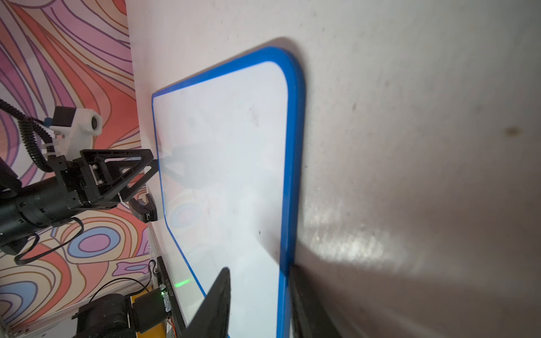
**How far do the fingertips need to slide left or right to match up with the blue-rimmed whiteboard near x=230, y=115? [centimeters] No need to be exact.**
2 centimeters left to line up with the blue-rimmed whiteboard near x=230, y=115.

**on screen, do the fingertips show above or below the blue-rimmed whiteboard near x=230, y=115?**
The fingertips appear below the blue-rimmed whiteboard near x=230, y=115 in the photo.

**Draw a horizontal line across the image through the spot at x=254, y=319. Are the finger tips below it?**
No.

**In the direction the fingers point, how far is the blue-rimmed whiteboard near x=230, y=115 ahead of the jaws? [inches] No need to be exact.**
2 inches in the pointing direction.

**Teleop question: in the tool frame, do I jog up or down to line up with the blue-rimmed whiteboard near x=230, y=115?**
In the gripper's own frame, the vertical direction toward the blue-rimmed whiteboard near x=230, y=115 is up.

